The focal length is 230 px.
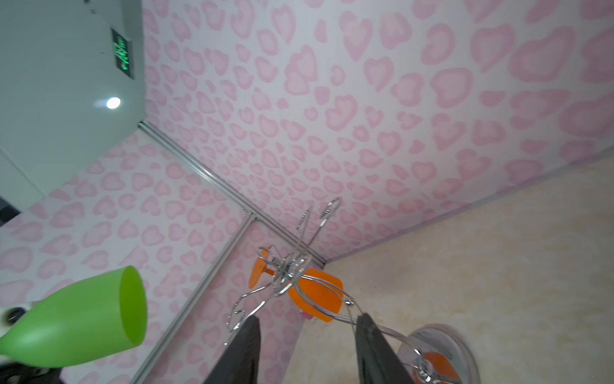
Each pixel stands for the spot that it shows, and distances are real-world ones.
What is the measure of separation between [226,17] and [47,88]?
201.3 centimetres

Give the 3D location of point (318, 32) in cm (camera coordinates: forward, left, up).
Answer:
(48.0, -2.3, 30.9)

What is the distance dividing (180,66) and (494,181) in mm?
882

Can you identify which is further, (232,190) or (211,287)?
(232,190)

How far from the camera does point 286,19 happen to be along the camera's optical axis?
1.608 feet

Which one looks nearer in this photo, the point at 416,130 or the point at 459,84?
the point at 459,84

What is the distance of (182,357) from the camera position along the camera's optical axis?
0.710 metres

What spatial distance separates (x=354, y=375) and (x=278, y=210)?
1.938 ft

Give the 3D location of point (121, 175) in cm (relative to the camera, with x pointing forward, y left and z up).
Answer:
(82.7, 67.8, 5.6)

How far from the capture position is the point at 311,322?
2.667 feet

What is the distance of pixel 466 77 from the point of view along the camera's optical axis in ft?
1.380

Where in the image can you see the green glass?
(83, 320)

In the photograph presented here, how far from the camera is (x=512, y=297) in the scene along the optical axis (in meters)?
0.364

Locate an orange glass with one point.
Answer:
(316, 292)

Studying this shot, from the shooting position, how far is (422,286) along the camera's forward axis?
51.6 centimetres

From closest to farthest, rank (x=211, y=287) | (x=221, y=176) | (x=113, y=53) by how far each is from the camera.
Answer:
(x=211, y=287) < (x=221, y=176) < (x=113, y=53)

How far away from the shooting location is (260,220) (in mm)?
1010

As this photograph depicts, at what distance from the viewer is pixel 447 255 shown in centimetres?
51.4

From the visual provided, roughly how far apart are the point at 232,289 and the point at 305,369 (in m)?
0.365
